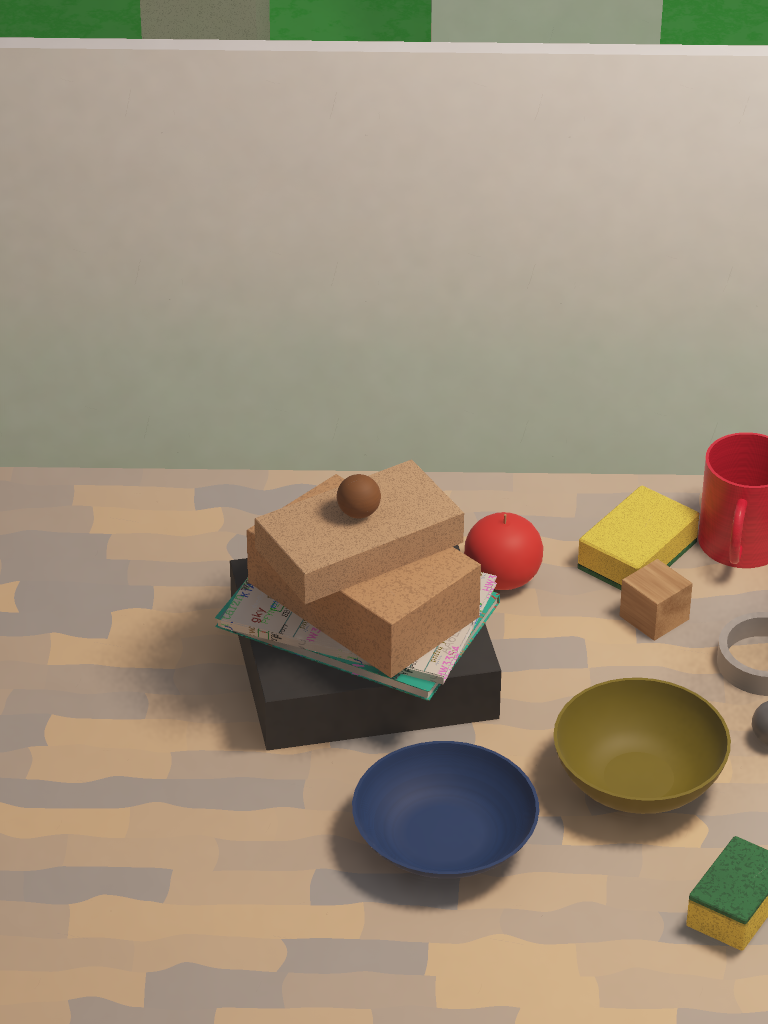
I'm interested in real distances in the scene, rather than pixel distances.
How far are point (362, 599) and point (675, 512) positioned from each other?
414 millimetres

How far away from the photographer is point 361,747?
2.727 meters

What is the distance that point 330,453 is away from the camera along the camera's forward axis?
3.266m

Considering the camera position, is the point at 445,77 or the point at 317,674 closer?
the point at 317,674

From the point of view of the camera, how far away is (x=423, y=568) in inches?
106.05

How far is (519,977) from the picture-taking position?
251.4 cm

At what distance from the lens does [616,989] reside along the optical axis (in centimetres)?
250.4

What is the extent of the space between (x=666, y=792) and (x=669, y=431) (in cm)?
65.8

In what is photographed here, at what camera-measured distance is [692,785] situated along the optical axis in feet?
8.780

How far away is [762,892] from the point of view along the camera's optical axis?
8.322 ft

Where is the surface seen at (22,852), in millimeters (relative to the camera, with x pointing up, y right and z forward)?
(-299, -318, 2623)

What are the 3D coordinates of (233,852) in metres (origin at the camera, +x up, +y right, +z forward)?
(-0.299, -0.132, 2.624)

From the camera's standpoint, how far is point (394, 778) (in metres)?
2.667

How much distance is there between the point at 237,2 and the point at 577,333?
1346 mm

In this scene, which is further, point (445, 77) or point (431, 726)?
point (445, 77)

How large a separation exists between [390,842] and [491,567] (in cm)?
34.5

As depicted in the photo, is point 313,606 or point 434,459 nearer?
point 313,606
